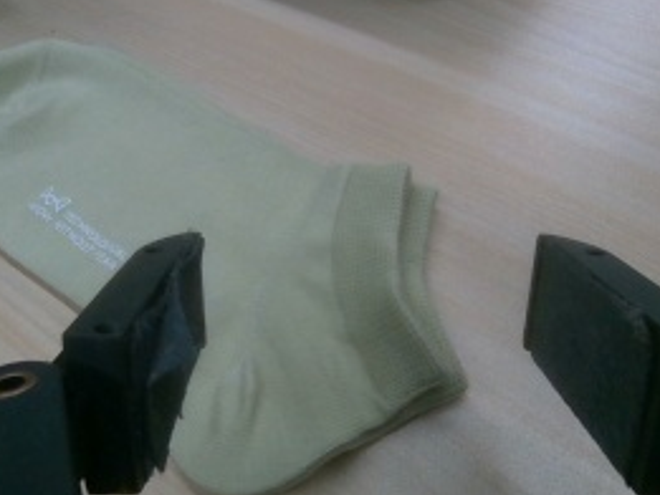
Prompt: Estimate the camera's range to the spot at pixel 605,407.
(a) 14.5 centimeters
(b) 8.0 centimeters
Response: (b)

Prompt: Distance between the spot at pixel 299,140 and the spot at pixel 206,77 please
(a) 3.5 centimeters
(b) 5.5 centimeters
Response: (b)

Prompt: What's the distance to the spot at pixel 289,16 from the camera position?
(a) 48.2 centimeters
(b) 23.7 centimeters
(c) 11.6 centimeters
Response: (b)

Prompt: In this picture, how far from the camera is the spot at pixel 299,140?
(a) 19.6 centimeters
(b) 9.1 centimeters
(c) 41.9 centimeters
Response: (a)

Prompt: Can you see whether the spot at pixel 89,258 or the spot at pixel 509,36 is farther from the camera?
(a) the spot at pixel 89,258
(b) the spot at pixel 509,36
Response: (b)

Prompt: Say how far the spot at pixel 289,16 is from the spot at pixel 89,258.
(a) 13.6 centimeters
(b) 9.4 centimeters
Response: (a)

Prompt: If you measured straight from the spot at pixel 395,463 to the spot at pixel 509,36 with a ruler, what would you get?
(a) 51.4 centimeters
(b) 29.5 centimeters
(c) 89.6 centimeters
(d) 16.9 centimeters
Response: (d)

